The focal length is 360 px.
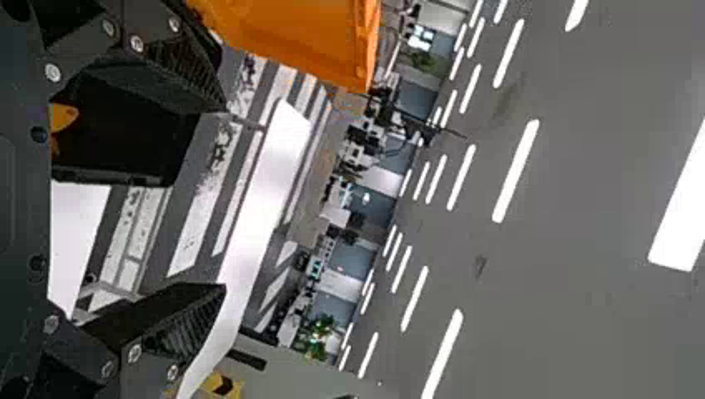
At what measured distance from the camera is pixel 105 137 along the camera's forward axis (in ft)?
1.292

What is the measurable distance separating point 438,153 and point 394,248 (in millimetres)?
3238

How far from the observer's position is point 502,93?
6030 millimetres

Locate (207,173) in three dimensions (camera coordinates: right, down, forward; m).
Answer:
(-1.042, -0.173, 2.576)

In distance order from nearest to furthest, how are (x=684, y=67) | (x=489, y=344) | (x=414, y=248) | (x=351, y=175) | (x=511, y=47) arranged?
(x=684, y=67) → (x=489, y=344) → (x=511, y=47) → (x=414, y=248) → (x=351, y=175)

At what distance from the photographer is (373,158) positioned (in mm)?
10584

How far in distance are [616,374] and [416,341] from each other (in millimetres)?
3948

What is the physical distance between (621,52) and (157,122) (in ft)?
12.616

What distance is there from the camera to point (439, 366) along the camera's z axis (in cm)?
426.0

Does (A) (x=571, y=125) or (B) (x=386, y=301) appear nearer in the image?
(A) (x=571, y=125)

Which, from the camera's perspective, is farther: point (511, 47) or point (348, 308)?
point (348, 308)

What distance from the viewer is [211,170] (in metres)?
2.639

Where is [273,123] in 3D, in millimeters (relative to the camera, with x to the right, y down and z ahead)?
(-264, -247, 1203)

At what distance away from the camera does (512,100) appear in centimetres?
540.8

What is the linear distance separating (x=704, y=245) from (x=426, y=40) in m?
13.346

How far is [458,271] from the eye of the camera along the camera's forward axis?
4.982m

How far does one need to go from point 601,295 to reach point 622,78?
182.9cm

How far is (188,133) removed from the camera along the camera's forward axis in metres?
0.422

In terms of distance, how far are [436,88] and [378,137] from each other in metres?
4.963

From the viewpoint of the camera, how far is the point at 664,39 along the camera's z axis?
8.500 feet

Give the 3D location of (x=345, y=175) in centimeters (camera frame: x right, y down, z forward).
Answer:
(-22.0, -64.9, 1044.8)

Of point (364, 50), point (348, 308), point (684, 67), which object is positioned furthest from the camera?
point (348, 308)

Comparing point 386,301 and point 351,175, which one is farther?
point 351,175
